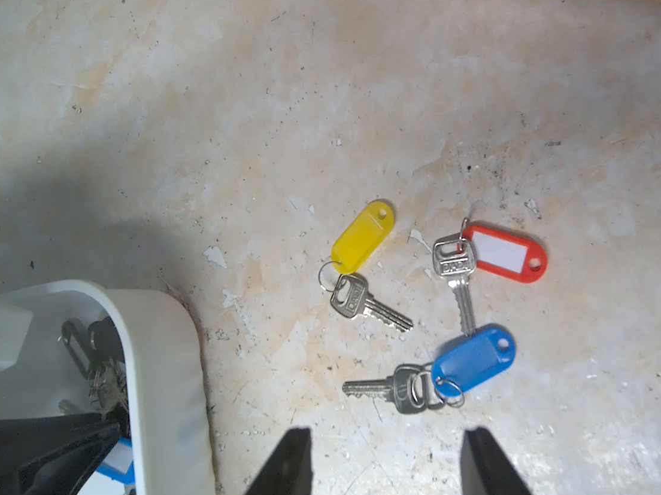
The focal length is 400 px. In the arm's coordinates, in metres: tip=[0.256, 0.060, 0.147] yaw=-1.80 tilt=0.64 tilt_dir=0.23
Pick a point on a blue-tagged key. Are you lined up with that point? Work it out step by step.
Blue-tagged key: pixel (473, 359)
Spot straight below the gripper: (448, 347)
Error right in the picture ≈ 0.014 m
Error up in the picture ≈ -0.005 m
Picture right, in the arm's axes = (cos(yaw), sin(yaw)) = (cos(-1.80), sin(-1.80)) = (-0.227, -0.974)
Picture up, in the arm's axes = (-sin(yaw), cos(yaw)) = (0.974, -0.227)
Move = error right × picture right + error up × picture up = 0.014 × (-0.227, -0.974) + (-0.005) × (0.974, -0.227) = (-0.008, -0.013) m
New position = tip + move = (0.256, 0.060) + (-0.008, -0.013) = (0.248, 0.047) m
Length of the move = √((-0.008)² + (-0.013)²) = 0.015 m
Lined up (within 0.02 m)? 0.015 < 0.02, so yes
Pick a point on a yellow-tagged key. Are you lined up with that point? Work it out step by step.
Yellow-tagged key: pixel (363, 236)
Spot straight below the gripper: (448, 347)
Error right in the picture ≈ -0.051 m
Error up in the picture ≈ 0.059 m
Picture right, in the arm's axes = (cos(yaw), sin(yaw)) = (cos(-1.80), sin(-1.80)) = (-0.227, -0.974)
Picture up, in the arm's axes = (-sin(yaw), cos(yaw)) = (0.974, -0.227)
Move = error right × picture right + error up × picture up = -0.051 × (-0.227, -0.974) + 0.059 × (0.974, -0.227) = (0.069, 0.036) m
New position = tip + move = (0.256, 0.060) + (0.069, 0.036) = (0.325, 0.096) m
Length of the move = √(0.069² + 0.036²) = 0.078 m
Lined up (within 0.02 m)? 0.078 ≥ 0.02, so no
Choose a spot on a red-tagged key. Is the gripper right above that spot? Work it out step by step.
Red-tagged key: pixel (503, 253)
Spot straight below the gripper: (448, 347)
Error right in the picture ≈ 0.031 m
Error up in the picture ≈ 0.049 m
Picture right, in the arm's axes = (cos(yaw), sin(yaw)) = (cos(-1.80), sin(-1.80)) = (-0.227, -0.974)
Picture up, in the arm's axes = (-sin(yaw), cos(yaw)) = (0.974, -0.227)
Move = error right × picture right + error up × picture up = 0.031 × (-0.227, -0.974) + 0.049 × (0.974, -0.227) = (0.041, -0.041) m
New position = tip + move = (0.256, 0.060) + (0.041, -0.041) = (0.297, 0.019) m
Length of the move = √(0.041² + (-0.041)²) = 0.058 m
Lined up (within 0.02 m)? 0.058 ≥ 0.02, so no
